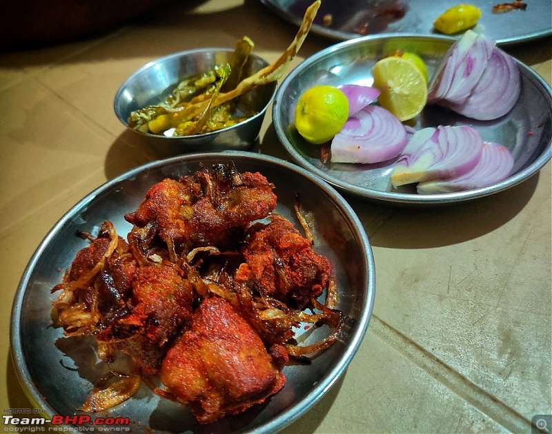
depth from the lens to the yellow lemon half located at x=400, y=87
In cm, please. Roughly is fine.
It's roughly 35 centimetres from the lens.
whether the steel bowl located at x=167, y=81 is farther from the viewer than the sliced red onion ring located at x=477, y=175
yes
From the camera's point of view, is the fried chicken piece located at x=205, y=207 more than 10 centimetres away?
yes
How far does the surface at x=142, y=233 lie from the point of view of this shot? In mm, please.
That's 269 millimetres.
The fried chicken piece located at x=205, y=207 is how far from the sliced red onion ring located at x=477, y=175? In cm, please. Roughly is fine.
It comes to 15 centimetres.
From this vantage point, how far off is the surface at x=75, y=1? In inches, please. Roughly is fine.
Around 18 inches.
